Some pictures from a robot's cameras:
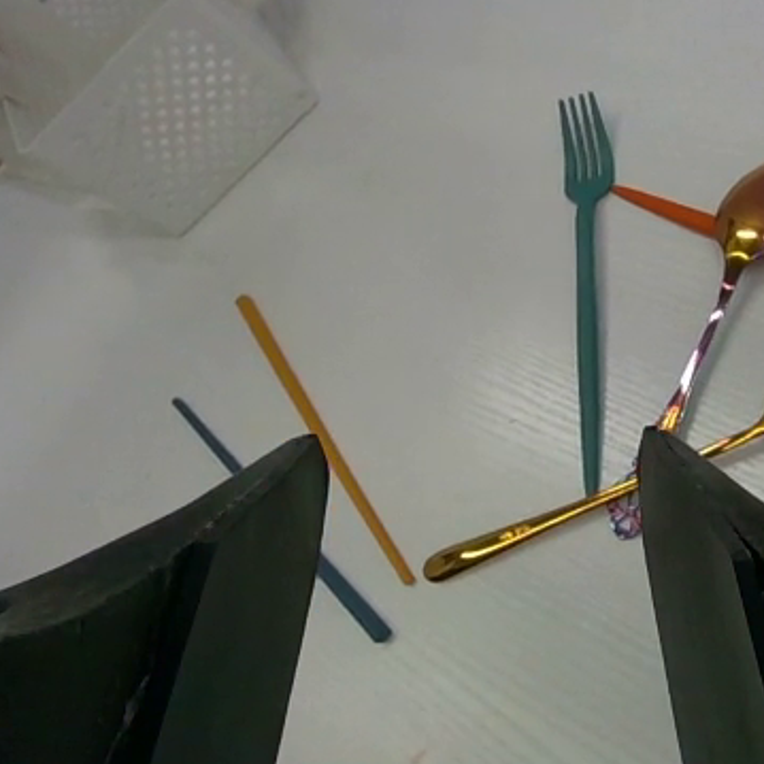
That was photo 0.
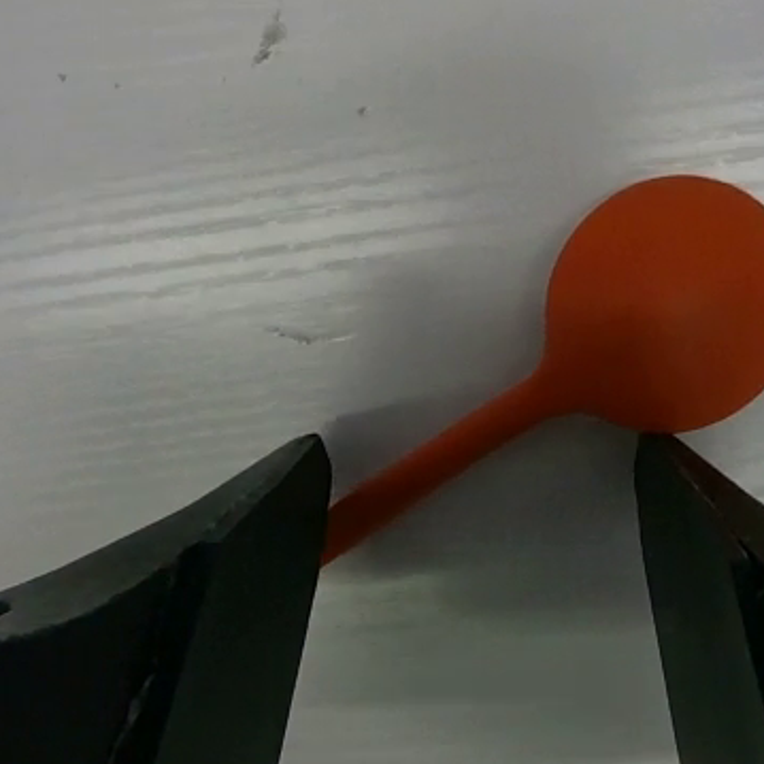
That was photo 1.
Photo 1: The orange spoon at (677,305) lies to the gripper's right.
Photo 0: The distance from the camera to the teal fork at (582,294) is 35.0 centimeters.
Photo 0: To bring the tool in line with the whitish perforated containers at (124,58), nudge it left.
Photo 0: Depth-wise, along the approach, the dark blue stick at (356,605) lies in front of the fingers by 6.2 centimeters.
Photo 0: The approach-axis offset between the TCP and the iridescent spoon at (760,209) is 15.9 centimeters.
